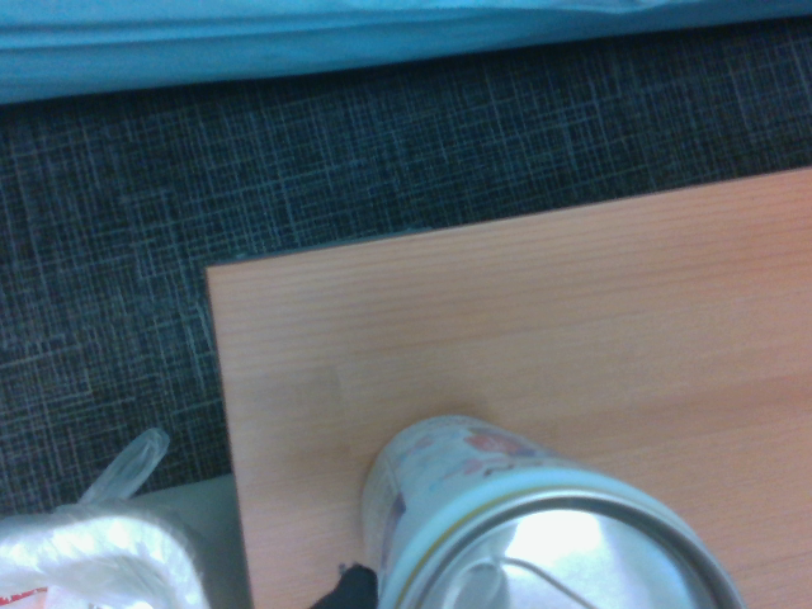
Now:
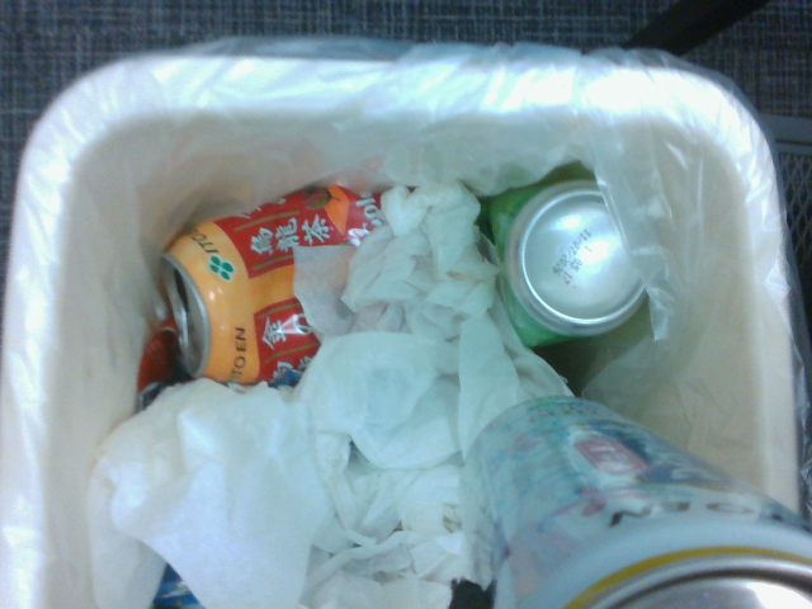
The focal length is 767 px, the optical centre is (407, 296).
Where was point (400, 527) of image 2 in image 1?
out of view
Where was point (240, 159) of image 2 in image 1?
out of view
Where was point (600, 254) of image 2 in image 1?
out of view
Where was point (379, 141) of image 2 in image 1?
out of view
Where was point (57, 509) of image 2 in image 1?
out of view
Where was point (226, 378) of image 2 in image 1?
out of view
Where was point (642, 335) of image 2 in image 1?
out of view
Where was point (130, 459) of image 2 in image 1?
out of view
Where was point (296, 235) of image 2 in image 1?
out of view
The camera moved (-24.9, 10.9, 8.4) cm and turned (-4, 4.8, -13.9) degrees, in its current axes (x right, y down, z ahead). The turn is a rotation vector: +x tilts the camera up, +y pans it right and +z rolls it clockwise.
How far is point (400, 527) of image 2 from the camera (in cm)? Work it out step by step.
Match in image 1: out of view, so can't triangulate
Depth by eye ≈ 32.5 cm
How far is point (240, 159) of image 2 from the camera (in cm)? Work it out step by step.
Match in image 1: out of view, so can't triangulate
Depth by eye ≈ 26.4 cm
